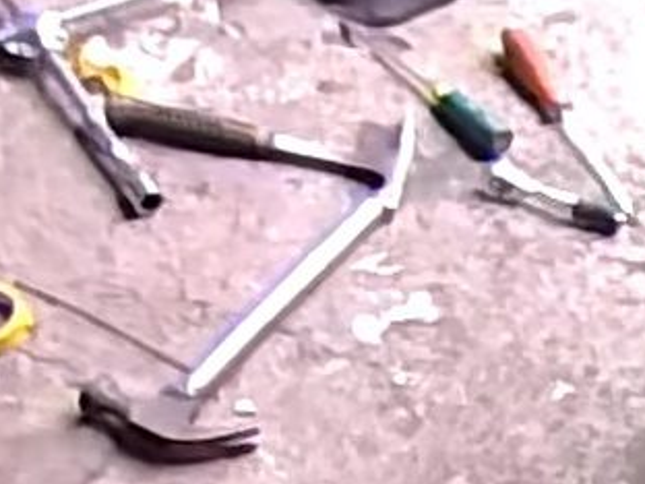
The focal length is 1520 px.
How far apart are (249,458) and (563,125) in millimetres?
536

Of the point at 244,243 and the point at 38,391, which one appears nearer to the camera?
the point at 38,391

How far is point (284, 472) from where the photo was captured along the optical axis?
45.03 inches

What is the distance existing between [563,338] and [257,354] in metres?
0.26

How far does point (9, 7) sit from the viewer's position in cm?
154.2

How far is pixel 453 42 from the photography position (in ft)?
5.28

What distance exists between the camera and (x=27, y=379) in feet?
3.87

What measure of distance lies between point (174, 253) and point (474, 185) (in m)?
0.29

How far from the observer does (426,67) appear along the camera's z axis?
1.56 meters

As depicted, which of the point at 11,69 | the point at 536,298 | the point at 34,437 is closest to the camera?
the point at 34,437

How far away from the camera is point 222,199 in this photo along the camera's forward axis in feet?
4.50

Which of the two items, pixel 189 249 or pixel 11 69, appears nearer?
pixel 189 249

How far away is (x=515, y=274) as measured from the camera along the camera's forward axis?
1.33 meters

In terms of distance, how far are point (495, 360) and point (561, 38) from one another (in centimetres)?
50.3

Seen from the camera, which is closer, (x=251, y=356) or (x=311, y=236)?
(x=251, y=356)

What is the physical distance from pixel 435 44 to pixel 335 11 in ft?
0.36

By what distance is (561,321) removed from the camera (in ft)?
4.20

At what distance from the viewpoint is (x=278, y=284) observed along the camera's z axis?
129.0 cm

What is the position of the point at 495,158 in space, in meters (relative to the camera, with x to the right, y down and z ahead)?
(0.163, -0.079, 1.440)

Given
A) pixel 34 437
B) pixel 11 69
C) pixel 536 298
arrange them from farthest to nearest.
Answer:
1. pixel 11 69
2. pixel 536 298
3. pixel 34 437

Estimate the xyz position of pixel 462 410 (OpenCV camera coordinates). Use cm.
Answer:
(11.2, 13.5, 120.7)

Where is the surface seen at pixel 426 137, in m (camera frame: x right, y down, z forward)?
(0.100, -0.099, 1.457)

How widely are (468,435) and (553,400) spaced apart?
0.274 feet
